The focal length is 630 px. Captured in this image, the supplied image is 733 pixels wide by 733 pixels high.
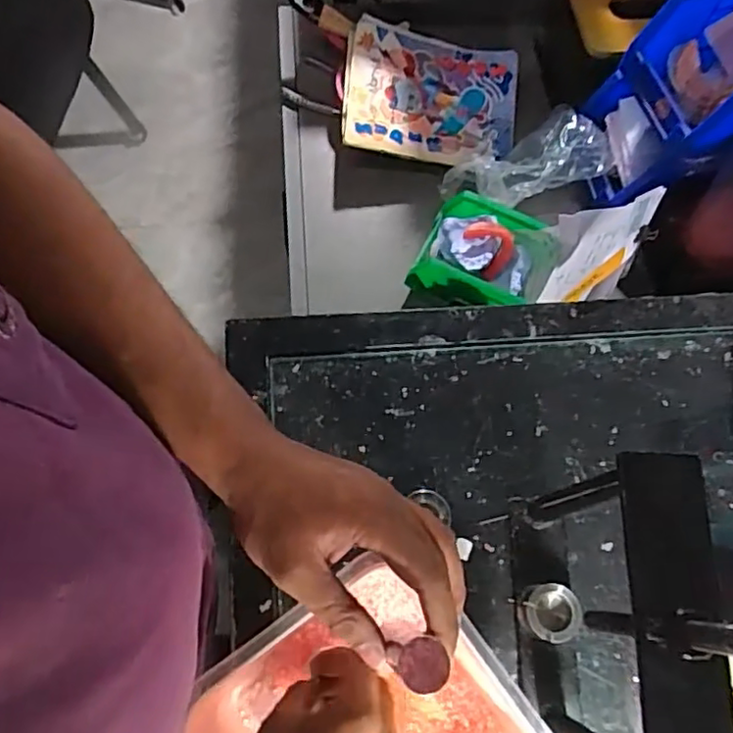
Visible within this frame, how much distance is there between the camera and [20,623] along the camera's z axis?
183 mm

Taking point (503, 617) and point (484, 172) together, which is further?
point (484, 172)

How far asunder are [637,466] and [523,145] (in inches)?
19.77

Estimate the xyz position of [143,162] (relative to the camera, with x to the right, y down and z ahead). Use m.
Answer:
(-0.529, -0.485, 1.503)

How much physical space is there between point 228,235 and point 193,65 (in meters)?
0.445

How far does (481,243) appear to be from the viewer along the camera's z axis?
66.3 centimetres

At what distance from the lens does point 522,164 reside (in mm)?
699

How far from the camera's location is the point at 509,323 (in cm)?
52.4

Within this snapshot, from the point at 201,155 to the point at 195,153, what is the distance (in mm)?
22

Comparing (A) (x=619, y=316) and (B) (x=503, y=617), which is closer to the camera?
(B) (x=503, y=617)

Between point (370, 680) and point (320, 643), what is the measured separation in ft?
0.305

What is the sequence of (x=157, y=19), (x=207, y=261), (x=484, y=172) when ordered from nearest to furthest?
(x=484, y=172), (x=207, y=261), (x=157, y=19)

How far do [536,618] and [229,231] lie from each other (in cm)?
114.4

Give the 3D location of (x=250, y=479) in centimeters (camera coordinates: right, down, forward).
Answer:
(-6.2, 6.1, 34.0)

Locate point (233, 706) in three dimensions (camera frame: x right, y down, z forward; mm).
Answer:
(-87, 223, 415)

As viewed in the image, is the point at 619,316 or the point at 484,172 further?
the point at 484,172

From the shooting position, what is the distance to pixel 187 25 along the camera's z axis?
1.549 metres

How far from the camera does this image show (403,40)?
763 mm

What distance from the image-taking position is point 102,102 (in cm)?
134.5

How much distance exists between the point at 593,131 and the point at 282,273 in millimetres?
720

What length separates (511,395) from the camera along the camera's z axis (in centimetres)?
50.3

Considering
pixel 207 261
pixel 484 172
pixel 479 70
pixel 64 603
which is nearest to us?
pixel 64 603

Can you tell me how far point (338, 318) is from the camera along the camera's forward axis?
0.517 meters
